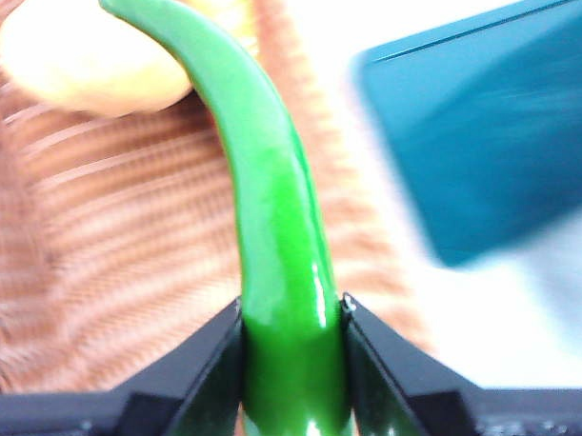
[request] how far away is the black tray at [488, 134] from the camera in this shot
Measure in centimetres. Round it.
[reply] approximately 30 centimetres
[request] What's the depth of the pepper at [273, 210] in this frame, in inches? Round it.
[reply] approximately 4 inches
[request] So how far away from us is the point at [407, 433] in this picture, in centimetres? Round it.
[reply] approximately 8 centimetres
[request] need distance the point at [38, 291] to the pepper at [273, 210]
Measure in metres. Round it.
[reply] approximately 0.16 metres
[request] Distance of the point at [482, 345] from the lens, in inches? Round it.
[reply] approximately 11 inches
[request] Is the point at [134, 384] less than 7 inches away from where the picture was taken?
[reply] yes
